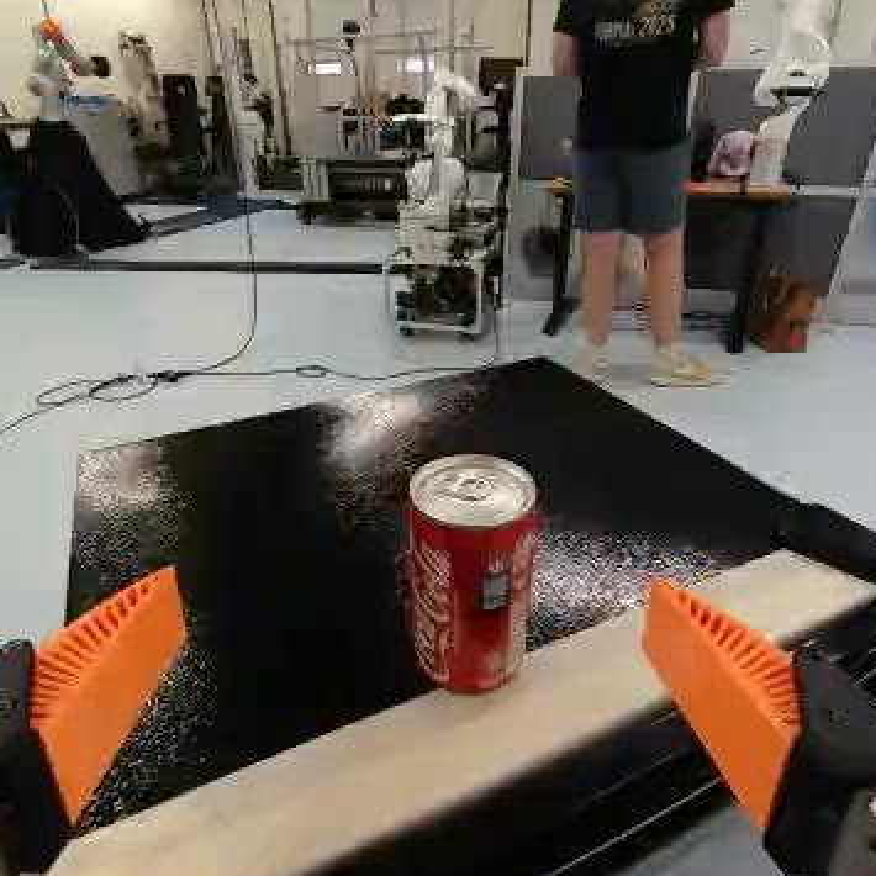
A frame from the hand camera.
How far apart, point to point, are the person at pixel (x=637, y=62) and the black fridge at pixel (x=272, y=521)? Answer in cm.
231.3
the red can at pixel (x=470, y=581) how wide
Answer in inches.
2.1
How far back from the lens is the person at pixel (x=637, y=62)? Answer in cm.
202.5
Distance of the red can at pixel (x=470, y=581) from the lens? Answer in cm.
24.4
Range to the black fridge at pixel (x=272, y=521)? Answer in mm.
404
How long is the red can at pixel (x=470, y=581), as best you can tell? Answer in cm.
11.1
